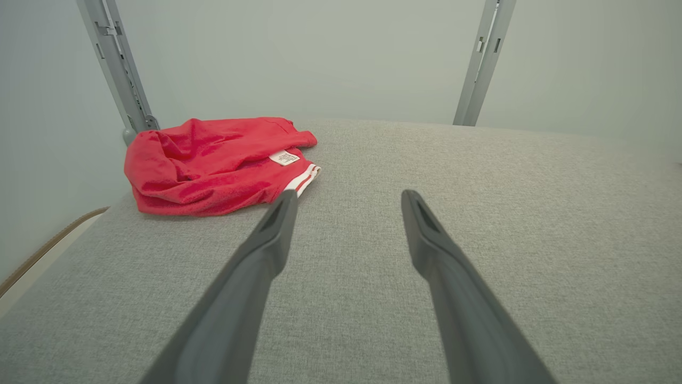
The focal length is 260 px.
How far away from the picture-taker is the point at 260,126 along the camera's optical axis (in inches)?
15.43

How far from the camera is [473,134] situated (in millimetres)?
458

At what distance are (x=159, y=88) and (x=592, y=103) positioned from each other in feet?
4.331

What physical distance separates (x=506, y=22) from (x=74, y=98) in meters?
1.050

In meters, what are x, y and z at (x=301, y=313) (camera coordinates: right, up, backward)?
(-0.030, -0.098, -0.194)

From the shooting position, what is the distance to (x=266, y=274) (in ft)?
0.256

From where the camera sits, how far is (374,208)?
278mm

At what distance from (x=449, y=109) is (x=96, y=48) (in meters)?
0.948

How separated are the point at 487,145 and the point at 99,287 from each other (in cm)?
50.3

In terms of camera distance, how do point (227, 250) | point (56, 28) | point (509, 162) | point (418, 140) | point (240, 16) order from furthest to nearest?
point (240, 16)
point (56, 28)
point (418, 140)
point (509, 162)
point (227, 250)

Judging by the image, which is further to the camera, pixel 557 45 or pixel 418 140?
pixel 557 45

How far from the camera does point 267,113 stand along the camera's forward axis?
819 mm

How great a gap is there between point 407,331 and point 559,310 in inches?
4.92

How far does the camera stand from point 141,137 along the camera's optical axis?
258 millimetres

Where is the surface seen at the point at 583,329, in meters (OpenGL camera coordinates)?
(0.186, -0.111, -0.189)

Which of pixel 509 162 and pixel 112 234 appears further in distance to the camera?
pixel 509 162

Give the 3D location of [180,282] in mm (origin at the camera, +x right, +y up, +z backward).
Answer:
(-131, -81, -210)

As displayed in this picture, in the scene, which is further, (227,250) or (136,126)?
(136,126)

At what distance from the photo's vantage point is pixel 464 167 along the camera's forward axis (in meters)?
0.350

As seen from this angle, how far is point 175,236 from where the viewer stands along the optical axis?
247 millimetres

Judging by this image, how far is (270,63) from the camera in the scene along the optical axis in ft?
2.417

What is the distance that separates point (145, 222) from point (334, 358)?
23.0 centimetres

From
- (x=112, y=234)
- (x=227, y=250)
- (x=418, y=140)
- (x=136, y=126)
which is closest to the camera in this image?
(x=227, y=250)
